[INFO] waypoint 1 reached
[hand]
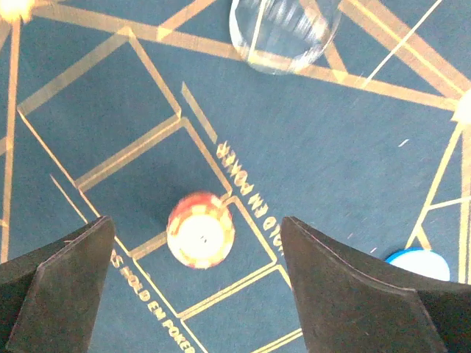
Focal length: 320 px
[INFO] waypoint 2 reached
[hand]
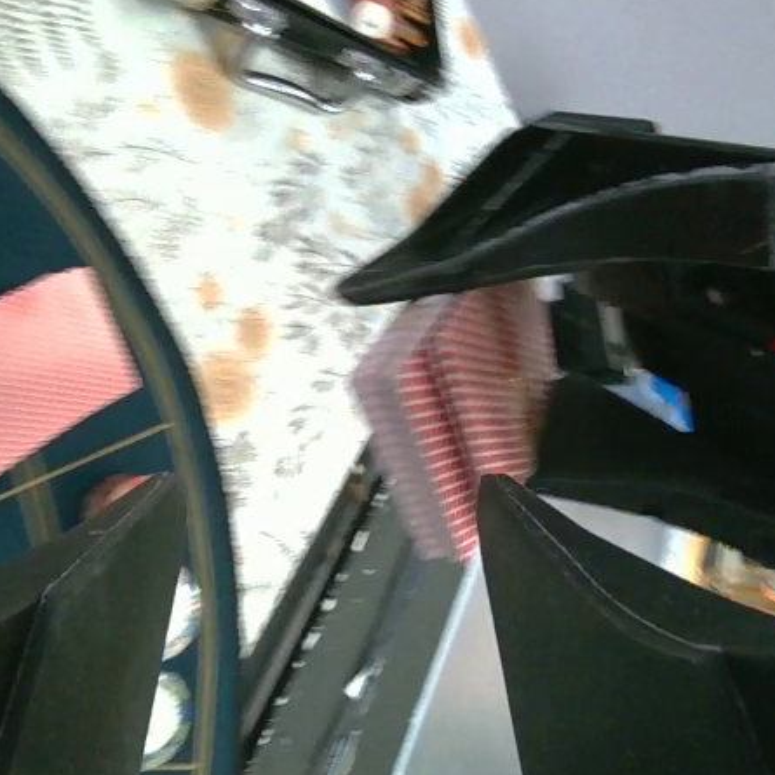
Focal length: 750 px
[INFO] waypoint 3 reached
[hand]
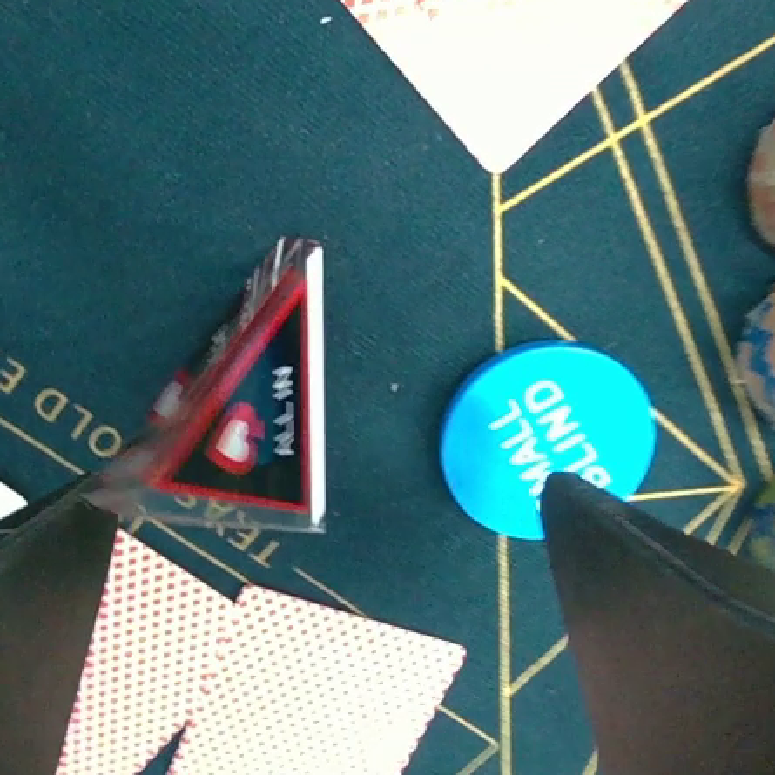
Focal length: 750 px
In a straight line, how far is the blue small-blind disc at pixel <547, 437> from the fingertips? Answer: 5.6 cm
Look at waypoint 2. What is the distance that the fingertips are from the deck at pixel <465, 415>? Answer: 6.1 cm
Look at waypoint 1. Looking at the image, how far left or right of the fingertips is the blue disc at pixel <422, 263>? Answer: right by 16.0 cm
